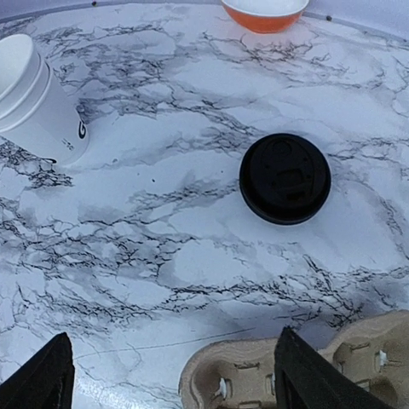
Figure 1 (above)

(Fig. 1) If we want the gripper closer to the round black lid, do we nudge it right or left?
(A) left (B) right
B
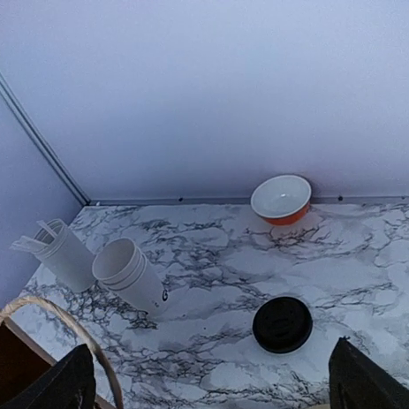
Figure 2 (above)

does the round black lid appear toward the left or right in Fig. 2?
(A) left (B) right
B
